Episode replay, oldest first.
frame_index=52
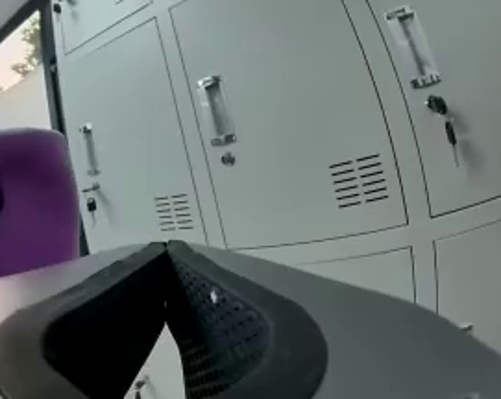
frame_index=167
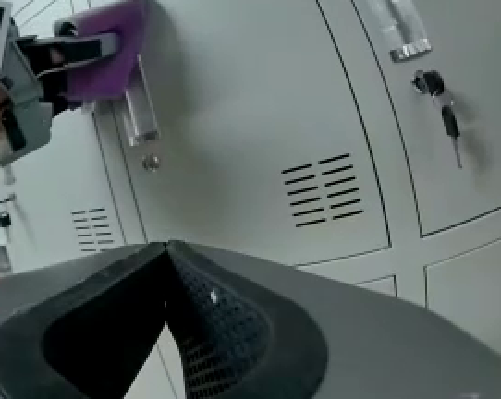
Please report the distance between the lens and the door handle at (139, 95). The camera is 284 millimetres from the door handle at (139, 95).
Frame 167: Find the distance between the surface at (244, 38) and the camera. The camera is 251 millimetres from the surface at (244, 38).
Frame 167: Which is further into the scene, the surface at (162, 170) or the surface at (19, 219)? The surface at (19, 219), by depth.
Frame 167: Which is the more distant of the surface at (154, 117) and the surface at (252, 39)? That's the surface at (154, 117).
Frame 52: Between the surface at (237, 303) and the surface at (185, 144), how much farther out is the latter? I'd say 355 millimetres.
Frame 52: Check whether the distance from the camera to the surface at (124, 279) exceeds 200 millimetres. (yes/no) no
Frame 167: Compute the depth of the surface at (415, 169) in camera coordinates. Maybe 263 millimetres.
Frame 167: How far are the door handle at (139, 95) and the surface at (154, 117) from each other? About 33 millimetres, straight-line.
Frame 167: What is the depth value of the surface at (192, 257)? Close to 103 millimetres.
